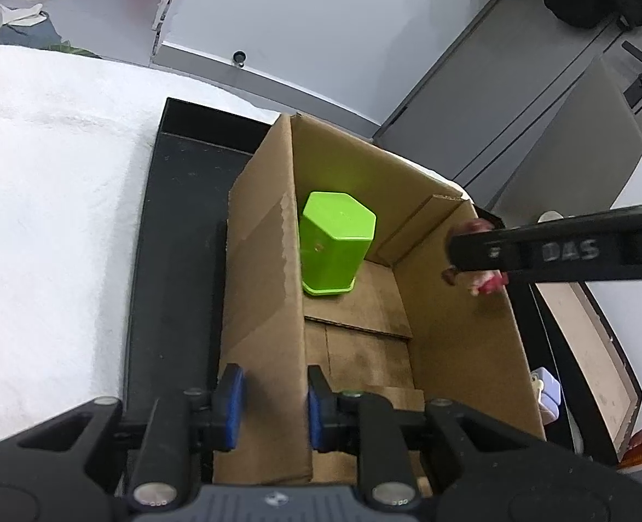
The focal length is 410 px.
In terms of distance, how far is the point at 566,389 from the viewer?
0.469m

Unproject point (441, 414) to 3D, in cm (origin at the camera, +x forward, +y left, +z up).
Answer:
(8.6, -2.8, -3.5)

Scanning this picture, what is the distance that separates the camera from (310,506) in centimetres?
5.6

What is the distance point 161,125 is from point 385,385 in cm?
26.9

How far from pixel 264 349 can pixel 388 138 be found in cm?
156.5

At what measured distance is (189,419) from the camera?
83 millimetres

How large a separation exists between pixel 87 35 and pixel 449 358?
146.0 centimetres

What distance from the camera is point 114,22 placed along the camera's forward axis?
3.895ft

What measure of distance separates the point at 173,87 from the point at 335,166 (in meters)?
0.204

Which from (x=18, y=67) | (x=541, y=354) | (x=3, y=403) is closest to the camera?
(x=3, y=403)

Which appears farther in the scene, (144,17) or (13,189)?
(144,17)

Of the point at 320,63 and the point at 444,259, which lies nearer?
the point at 444,259

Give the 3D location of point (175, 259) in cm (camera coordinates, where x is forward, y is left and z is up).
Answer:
(24.9, 9.3, 0.2)

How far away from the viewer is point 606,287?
2.653ft

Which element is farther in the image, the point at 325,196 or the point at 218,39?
the point at 218,39

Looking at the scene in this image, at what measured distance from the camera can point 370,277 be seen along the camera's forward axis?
1.076ft

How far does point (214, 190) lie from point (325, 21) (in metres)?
1.178

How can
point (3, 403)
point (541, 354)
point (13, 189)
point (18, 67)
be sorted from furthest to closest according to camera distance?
point (541, 354), point (18, 67), point (13, 189), point (3, 403)

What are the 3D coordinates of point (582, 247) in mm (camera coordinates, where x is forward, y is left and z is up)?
(116, -88, 5)

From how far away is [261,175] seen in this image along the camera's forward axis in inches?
8.43

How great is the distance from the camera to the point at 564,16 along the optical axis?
0.882 m

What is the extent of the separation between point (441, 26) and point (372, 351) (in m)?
1.405

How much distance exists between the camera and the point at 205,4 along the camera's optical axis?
3.536 ft
